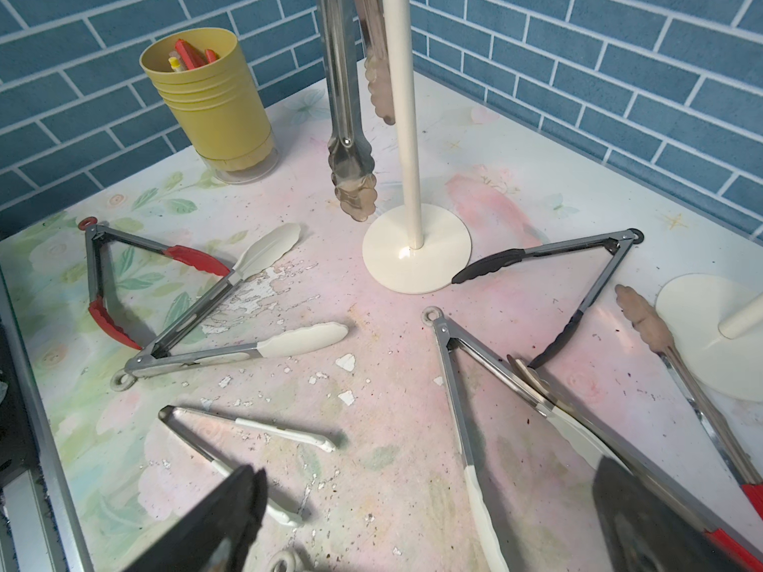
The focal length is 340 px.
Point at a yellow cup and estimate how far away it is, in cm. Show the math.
Position in the image: (209, 94)
Edges: (181, 127), (253, 80)
Apparent span = √((253 − 181)² + (127 − 80)²) = 86 px
Physical span ≈ 11.0 cm
Distance = focal length × physical span ÷ apparent span = 340 × 11.0 ÷ 86 = 43.5 cm
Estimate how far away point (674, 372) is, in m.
0.35
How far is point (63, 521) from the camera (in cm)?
29.6
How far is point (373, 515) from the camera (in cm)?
29.0
